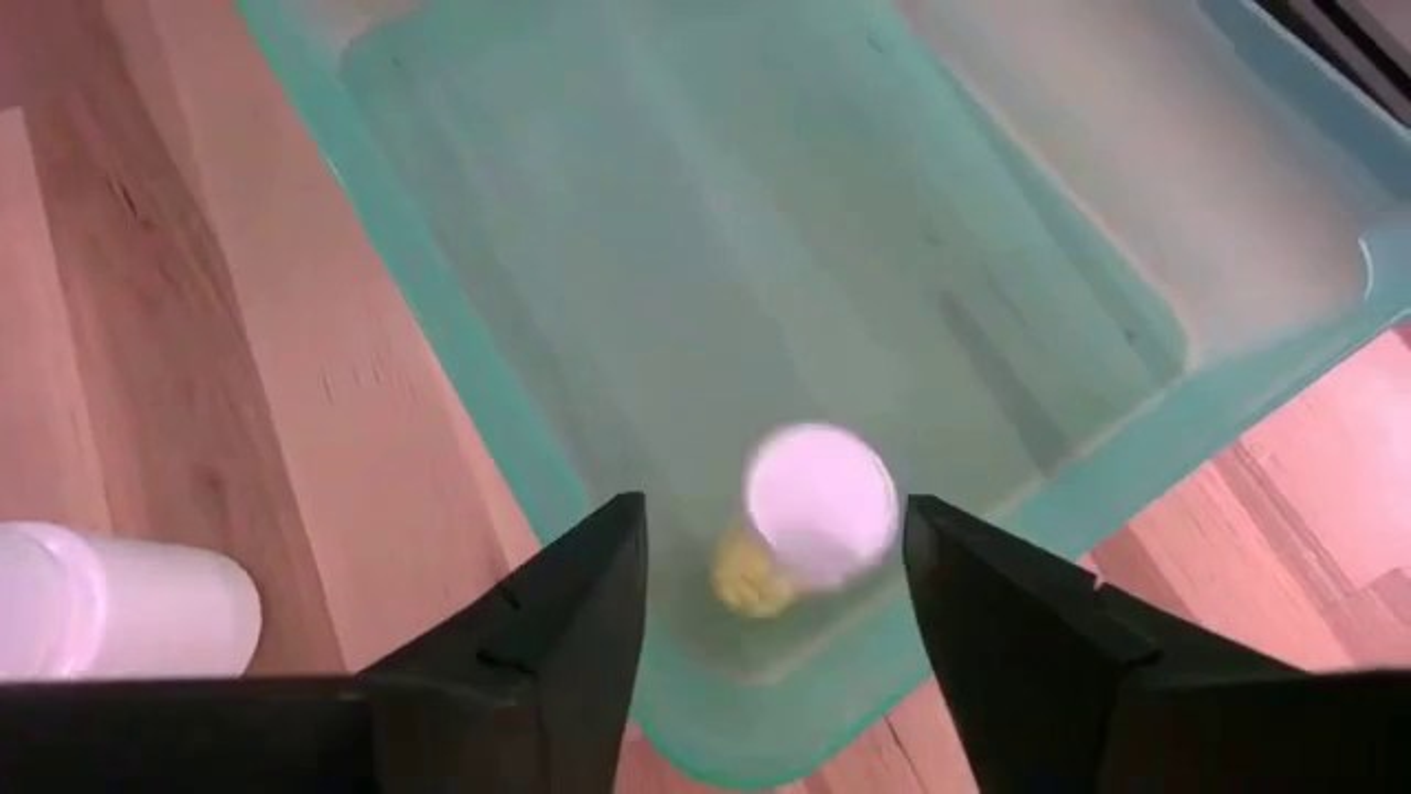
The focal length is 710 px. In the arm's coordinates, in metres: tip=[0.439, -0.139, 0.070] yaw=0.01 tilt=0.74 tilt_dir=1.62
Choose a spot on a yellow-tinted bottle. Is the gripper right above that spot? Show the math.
Yellow-tinted bottle: at (805, 523)
Where the gripper would land: (787, 526)
Error right in the picture ≈ 0.003 m
Error up in the picture ≈ 0.000 m
Picture right, in the arm's axes = (cos(yaw), sin(yaw)) = (cos(0.01), sin(0.01)) = (1.000, 0.010)
Picture up, in the arm's axes = (-sin(yaw), cos(yaw)) = (-0.010, 1.000)
Move = error right × picture right + error up × picture up = 0.003 × (1.000, 0.010) + 0.000 × (-0.010, 1.000) = (0.003, 0.000) m
Target = tip + move = (0.439, -0.139) + (0.003, 0.000) = (0.442, -0.139) m
Length of the move = √(0.003² + 0.000²) = 0.003 m
Lined up (within 0.02 m)? 0.003 < 0.02, so yes
